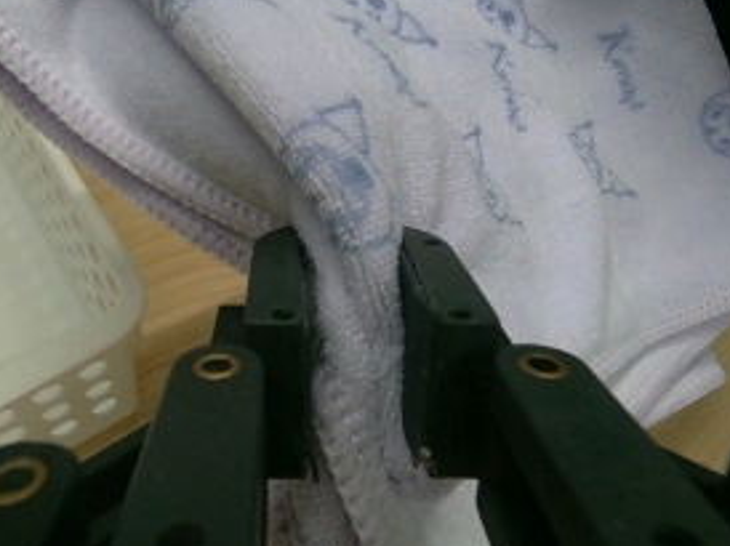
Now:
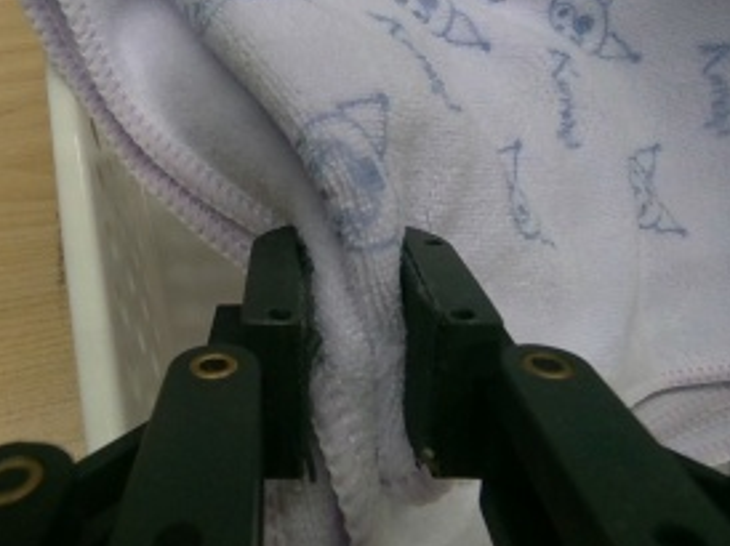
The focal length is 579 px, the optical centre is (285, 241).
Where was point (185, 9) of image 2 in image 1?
moved
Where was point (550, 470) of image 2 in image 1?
on the gripper
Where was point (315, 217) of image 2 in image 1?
moved
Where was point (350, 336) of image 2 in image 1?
moved
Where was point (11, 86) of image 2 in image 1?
out of view
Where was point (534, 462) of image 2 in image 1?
on the gripper
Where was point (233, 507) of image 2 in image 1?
on the gripper
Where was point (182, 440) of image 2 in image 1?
on the gripper
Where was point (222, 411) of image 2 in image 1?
on the gripper
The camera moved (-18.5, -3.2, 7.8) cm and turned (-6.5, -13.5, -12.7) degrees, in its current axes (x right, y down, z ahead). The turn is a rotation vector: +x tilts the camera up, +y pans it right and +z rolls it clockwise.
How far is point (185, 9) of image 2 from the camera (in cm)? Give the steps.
Same point in image 1: it moved, so can't triangulate
Depth ≈ 9.5 cm
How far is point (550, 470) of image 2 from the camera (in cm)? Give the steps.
Same point in image 1: it moves with the camera, so can't triangulate
Depth ≈ 5.6 cm
